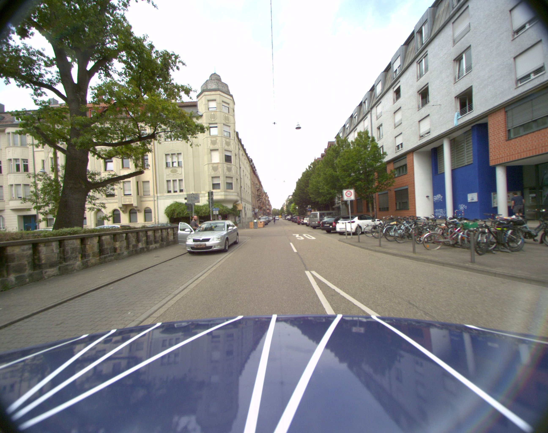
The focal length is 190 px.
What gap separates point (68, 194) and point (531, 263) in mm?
18434

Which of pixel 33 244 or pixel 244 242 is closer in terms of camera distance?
pixel 33 244

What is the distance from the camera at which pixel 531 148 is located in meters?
10.3

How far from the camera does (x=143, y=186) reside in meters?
26.6

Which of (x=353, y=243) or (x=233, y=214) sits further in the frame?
(x=233, y=214)

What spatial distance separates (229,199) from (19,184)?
28.7 m

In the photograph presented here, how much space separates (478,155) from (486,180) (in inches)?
73.9

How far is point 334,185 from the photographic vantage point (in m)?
29.9

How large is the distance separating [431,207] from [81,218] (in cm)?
2745

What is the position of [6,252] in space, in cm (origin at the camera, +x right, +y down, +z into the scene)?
(-609, 77, 437)

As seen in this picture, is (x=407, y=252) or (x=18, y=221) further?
(x=18, y=221)

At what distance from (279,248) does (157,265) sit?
17.7 ft

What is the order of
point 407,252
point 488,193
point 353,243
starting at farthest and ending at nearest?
point 488,193, point 353,243, point 407,252

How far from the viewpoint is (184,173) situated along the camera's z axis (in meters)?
26.4

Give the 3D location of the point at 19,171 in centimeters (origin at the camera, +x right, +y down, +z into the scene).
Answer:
(-3521, -641, 2648)

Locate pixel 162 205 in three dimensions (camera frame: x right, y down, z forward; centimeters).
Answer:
(-1558, -180, 2653)

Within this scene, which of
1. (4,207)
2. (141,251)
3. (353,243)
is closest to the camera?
(141,251)

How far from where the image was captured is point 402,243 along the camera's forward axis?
8.85 metres

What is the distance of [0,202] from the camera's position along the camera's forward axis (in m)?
26.4

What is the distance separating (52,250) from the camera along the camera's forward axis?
531cm

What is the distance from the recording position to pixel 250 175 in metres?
48.8

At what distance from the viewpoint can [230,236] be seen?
9.32m

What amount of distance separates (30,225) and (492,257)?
153 ft
